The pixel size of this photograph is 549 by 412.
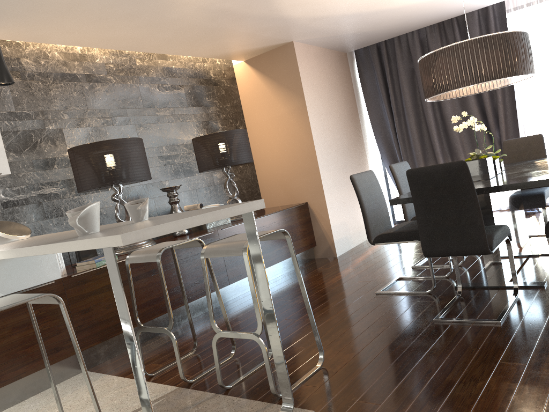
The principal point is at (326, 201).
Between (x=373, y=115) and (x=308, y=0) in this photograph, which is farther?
(x=373, y=115)

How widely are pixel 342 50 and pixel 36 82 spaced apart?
3.62 m

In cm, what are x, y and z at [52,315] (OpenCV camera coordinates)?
(-183, 77, 316)

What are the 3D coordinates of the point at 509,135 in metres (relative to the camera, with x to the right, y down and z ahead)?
(2.30, -0.82, 5.93)

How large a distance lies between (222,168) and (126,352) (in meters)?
2.17

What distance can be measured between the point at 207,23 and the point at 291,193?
2.23 meters

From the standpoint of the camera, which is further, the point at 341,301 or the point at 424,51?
the point at 424,51

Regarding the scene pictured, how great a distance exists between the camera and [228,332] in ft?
7.99

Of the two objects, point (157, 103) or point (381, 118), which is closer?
point (157, 103)

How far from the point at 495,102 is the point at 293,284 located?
3.47 m

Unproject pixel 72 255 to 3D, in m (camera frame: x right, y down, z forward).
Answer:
(-2.15, 0.46, 4.00)

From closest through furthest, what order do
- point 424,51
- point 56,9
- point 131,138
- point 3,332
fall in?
point 3,332 → point 56,9 → point 131,138 → point 424,51

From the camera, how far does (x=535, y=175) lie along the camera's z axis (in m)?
2.95

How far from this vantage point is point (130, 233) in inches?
64.7

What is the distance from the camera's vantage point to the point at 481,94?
6.06m

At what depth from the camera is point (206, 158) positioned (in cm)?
484

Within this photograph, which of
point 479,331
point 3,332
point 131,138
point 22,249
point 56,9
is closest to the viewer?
point 22,249

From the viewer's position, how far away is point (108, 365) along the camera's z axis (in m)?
3.35

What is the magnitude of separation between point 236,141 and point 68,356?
2498mm

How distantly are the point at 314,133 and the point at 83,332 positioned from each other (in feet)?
10.3

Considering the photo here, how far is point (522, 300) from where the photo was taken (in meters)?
2.99

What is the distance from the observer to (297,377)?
8.35 ft

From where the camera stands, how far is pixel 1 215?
3.59 meters
